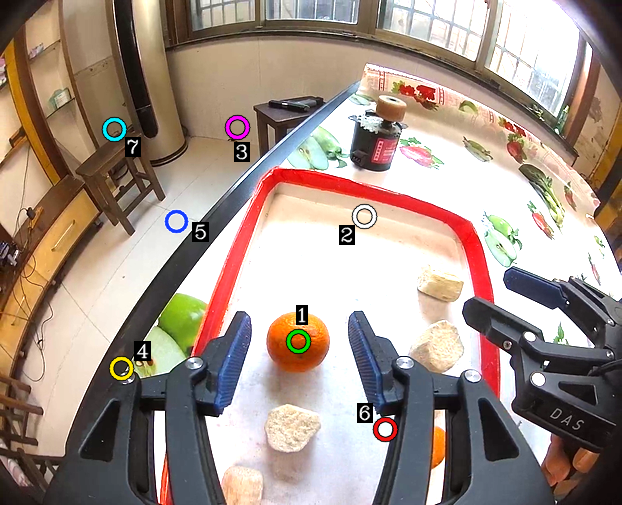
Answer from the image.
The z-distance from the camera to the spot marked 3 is 61.2 inches.
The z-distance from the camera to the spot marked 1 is 4.7 inches.
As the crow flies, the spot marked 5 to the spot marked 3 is 33.9 inches.
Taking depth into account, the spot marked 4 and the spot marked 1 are 5.1 inches apart.
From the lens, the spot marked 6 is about 4.7 inches away.
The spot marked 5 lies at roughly 47.7 inches from the camera.
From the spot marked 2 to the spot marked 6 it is 7.0 inches.
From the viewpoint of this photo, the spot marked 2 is 8.4 inches away.
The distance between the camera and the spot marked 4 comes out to 4.7 inches.
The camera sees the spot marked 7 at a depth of 47.9 inches.
